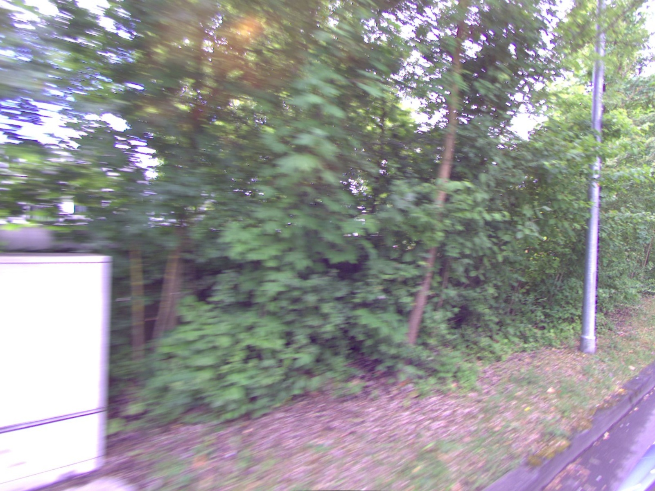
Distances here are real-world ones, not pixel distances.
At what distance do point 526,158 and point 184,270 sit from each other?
3290 mm

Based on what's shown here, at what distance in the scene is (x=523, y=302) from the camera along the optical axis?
585 centimetres

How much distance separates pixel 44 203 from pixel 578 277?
6635mm

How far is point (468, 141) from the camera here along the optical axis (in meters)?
3.41

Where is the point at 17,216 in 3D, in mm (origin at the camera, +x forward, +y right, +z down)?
(2811, -2082, -189)

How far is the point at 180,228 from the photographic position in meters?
3.19

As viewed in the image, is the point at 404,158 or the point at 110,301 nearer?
the point at 110,301

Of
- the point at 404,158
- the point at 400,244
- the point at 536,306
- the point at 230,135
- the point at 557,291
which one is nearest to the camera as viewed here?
the point at 230,135

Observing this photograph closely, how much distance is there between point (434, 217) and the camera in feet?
10.8

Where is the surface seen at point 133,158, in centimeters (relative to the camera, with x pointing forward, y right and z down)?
(302, -141, -62)

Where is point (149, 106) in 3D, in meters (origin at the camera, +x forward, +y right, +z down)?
(2.79, -1.20, -0.91)

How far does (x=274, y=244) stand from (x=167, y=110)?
111cm

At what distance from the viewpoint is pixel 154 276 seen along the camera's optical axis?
316 cm

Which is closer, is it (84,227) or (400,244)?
(84,227)

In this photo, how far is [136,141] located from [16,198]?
2.77ft

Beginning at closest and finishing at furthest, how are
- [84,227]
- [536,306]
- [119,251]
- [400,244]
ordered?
[84,227] → [119,251] → [400,244] → [536,306]

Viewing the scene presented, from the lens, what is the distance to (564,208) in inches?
182

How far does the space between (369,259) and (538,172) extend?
2461mm

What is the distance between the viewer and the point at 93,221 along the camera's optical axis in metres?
2.88

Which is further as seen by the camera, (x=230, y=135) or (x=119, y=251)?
(x=230, y=135)

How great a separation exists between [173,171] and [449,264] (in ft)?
8.25

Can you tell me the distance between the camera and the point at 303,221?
2925 millimetres

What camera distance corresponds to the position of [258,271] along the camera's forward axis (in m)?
3.16
